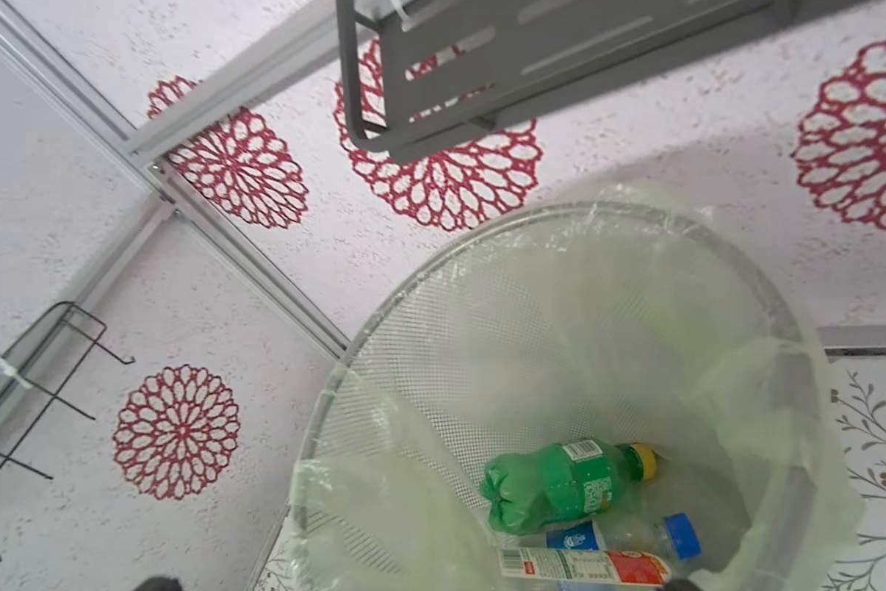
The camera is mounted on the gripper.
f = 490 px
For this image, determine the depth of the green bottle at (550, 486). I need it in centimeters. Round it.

43 cm

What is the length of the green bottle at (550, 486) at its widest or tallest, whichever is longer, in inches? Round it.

6 in

